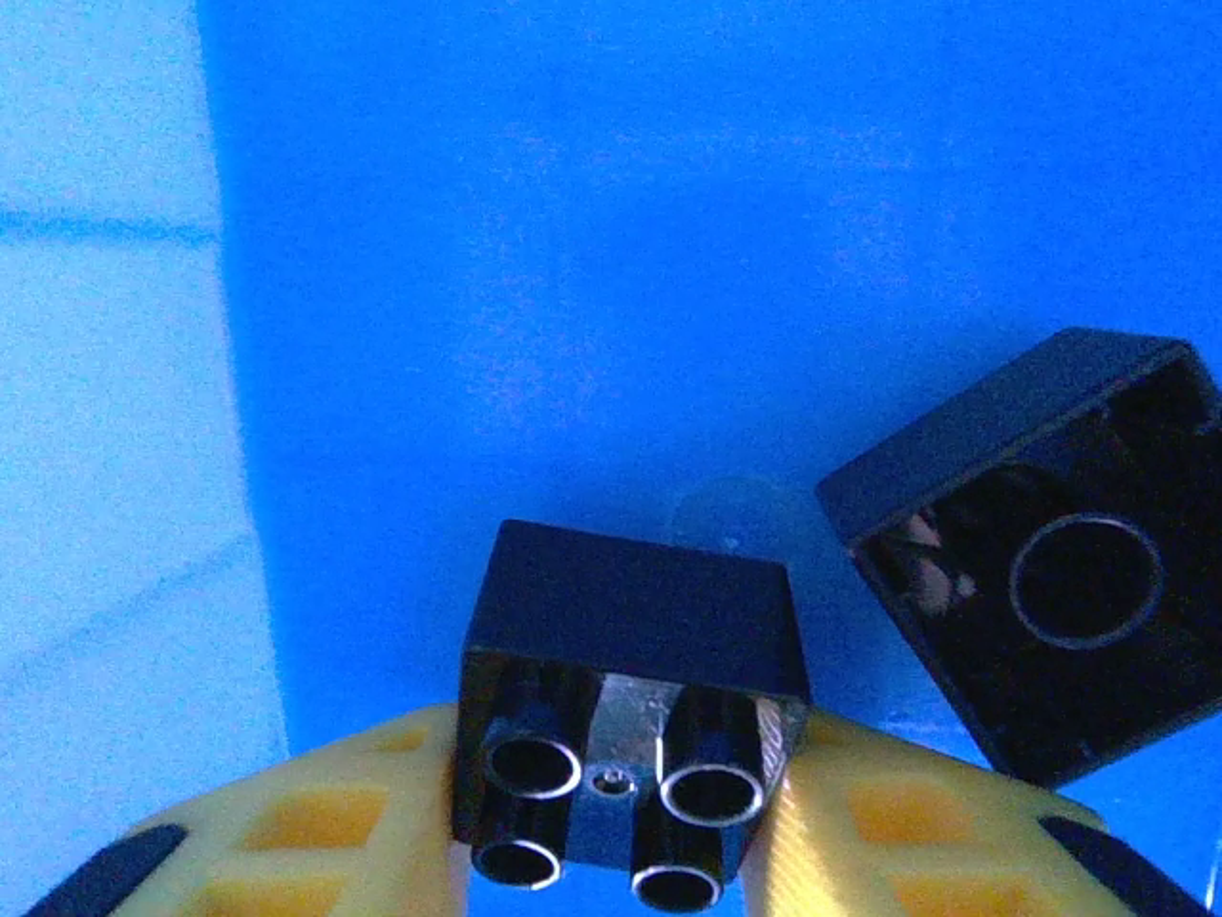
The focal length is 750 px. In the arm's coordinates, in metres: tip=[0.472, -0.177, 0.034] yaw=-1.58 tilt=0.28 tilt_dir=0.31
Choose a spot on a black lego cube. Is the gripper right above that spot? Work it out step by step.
Black lego cube: at (640, 612)
Where the gripper would land: (606, 744)
Error right in the image ≈ 0.005 m
Error up in the image ≈ 0.022 m
Image right, in the arm's axes = (cos(yaw), sin(yaw)) = (cos(-1.58), sin(-1.58)) = (-0.009, -1.000)
Image up, in the arm's axes = (-sin(yaw), cos(yaw)) = (1.000, -0.009)
Move = error right × image right + error up × image up = 0.005 × (-0.009, -1.000) + 0.022 × (1.000, -0.009) = (0.022, -0.005) m
Goal = tip + move = (0.472, -0.177) + (0.022, -0.005) = (0.494, -0.182) m
Distance to move = √(0.022² + (-0.005)²) = 0.023 m
Lined up (within 0.02 m)? 0.023 ≥ 0.02, so no
